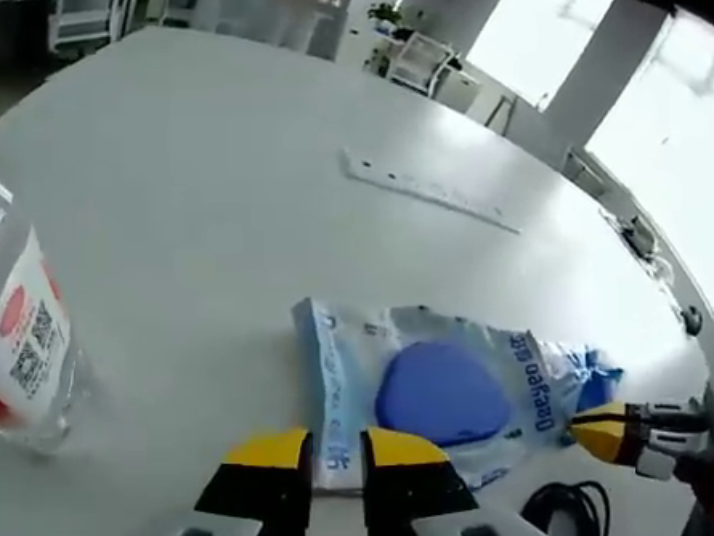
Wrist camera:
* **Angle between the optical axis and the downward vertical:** 50°
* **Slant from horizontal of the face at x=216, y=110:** 0°
